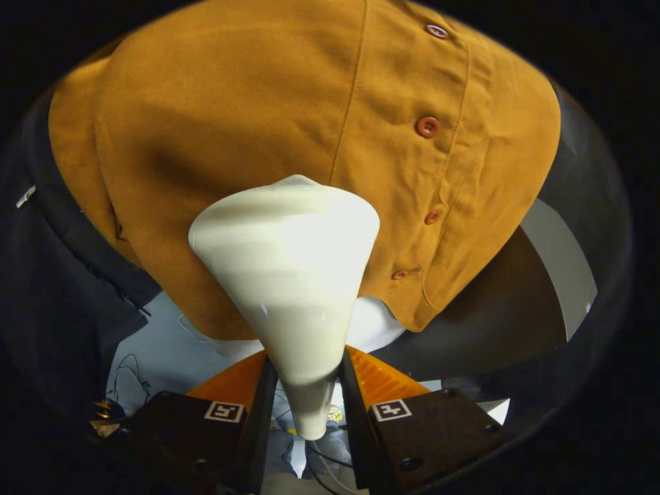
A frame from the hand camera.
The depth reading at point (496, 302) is 20.0 centimetres.
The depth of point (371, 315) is 22.9 centimetres.
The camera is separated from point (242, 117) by 7.5 centimetres.
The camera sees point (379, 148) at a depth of 10.0 centimetres.
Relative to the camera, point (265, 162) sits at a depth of 9.3 centimetres.
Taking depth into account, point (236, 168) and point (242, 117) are 2.8 centimetres apart.
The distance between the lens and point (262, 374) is 9.2 centimetres.
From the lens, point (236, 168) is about 9.1 centimetres away.
